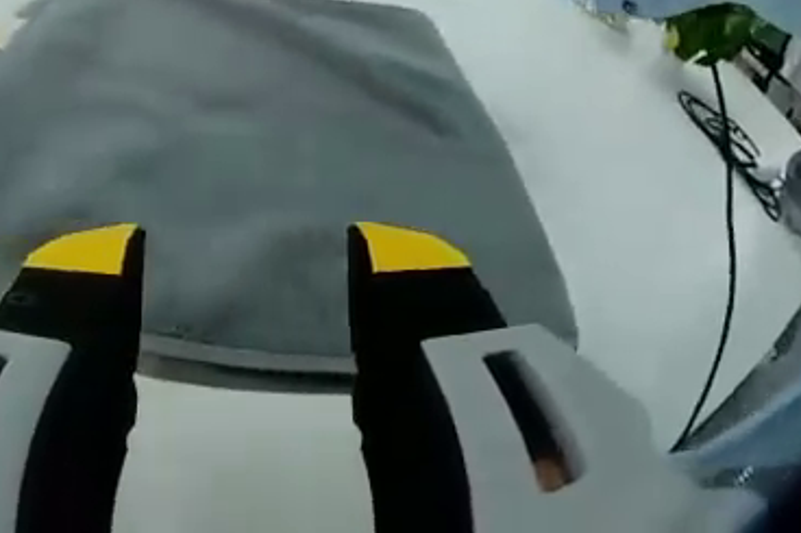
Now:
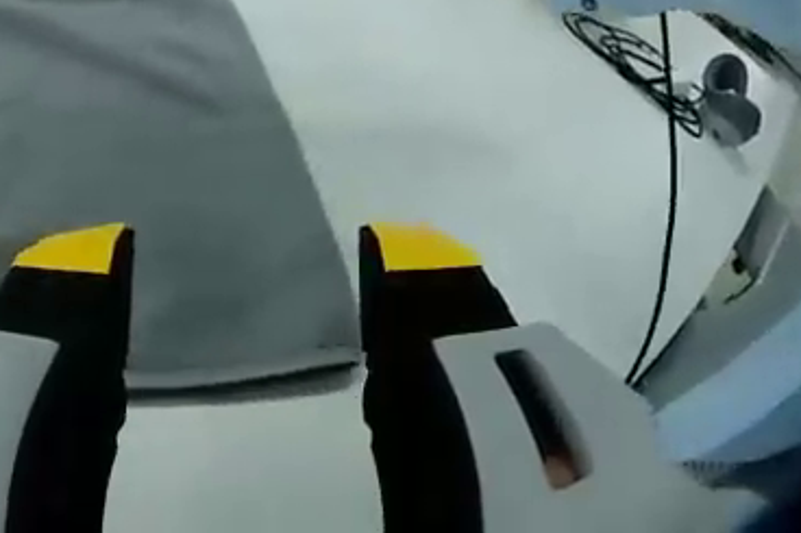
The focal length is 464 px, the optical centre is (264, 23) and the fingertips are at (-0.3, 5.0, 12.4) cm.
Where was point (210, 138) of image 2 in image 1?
[445, 158]
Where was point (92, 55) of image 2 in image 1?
[338, 65]
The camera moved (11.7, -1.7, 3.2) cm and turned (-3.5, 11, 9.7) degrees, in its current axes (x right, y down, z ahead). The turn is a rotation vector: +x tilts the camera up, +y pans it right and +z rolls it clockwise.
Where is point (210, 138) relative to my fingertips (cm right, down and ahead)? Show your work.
Same point in image 1: (445, 158)
Lens distortion: too large to triangulate
Depth by eye ≈ 28.7 cm
Right of the camera ≈ -3.5 cm
Down from the camera ≈ 7.3 cm
Offset = (right, down, depth) - fingertips = (-3.5, 7.3, 28.7) - (-0.3, 5.0, 12.4) = (-3.2, 2.3, 16.3) cm
Between the fingers? no
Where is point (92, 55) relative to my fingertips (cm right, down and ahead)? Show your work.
Same point in image 1: (338, 65)
Lens distortion: small
Without the rotation = (338, 65) rotated by (3.5, -11, -9.7) degrees = (252, 31)
Disparity in x = 252 - 92 = 160 px
Pixels from centre = 252 - 264 = -12 px
Depth = (focal length * move right - pixels from centre * move ahead) / disparity = (464 * 11.7 - (-12) * 3.2) / 160 = (5428.8 - (-38.4)) / 160 = 5467.2 / 160 = 34.2 cm
Right of the camera ≈ -13.3 cm
Down from the camera ≈ 2.5 cm
Offset = (right, down, depth) - fingertips = (-13.3, 2.5, 34.2) - (-0.3, 5.0, 12.4) = (-13.0, -2.5, 21.8) cm
Between the fingers? no
